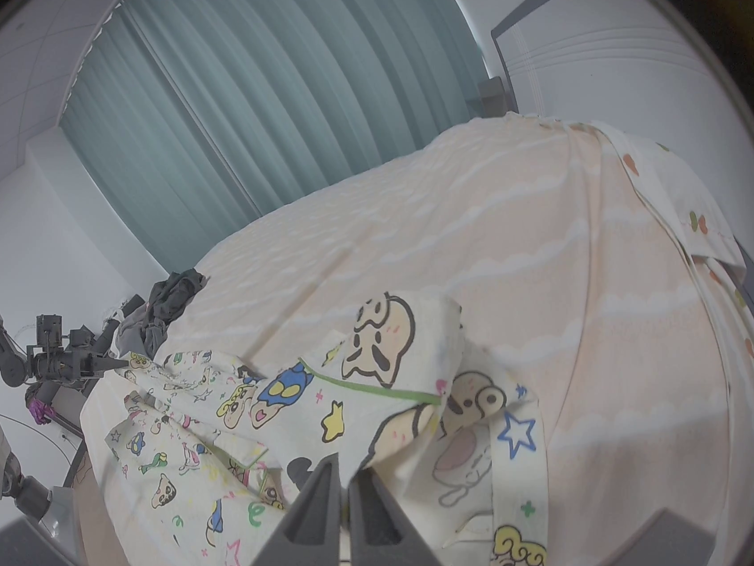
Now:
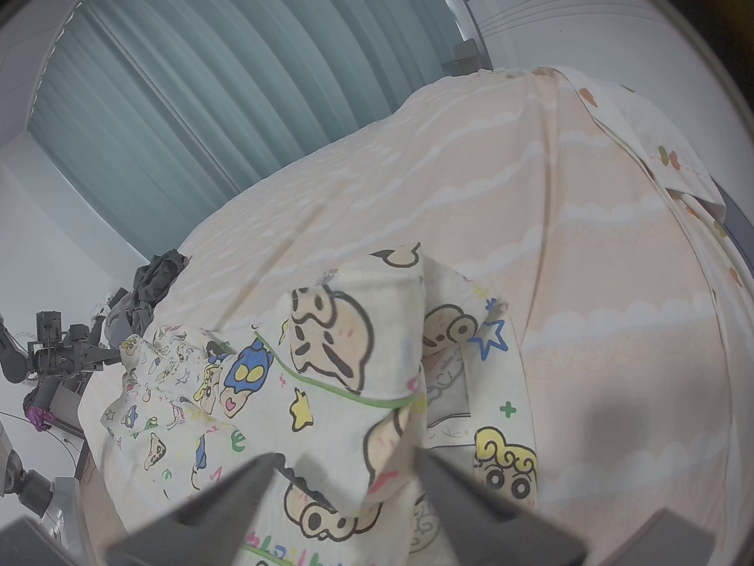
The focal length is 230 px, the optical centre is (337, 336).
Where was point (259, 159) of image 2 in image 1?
[283, 185]
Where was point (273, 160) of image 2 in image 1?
[297, 187]
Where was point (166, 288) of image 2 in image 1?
[181, 307]
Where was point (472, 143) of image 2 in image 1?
[512, 208]
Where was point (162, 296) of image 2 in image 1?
[177, 314]
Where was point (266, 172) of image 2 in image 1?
[288, 199]
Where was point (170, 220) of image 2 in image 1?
[191, 235]
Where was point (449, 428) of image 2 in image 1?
[473, 526]
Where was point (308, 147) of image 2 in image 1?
[332, 177]
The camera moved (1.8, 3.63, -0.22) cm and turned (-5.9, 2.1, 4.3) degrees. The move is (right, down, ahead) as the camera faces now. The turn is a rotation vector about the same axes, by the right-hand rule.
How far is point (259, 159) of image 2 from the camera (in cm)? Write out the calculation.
Same point in image 1: (283, 185)
Lens distortion: too large to triangulate
Estimated depth ≈ 126.1 cm
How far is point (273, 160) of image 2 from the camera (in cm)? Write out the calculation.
Same point in image 1: (297, 187)
Lens distortion: too large to triangulate
Estimated depth ≈ 126.7 cm
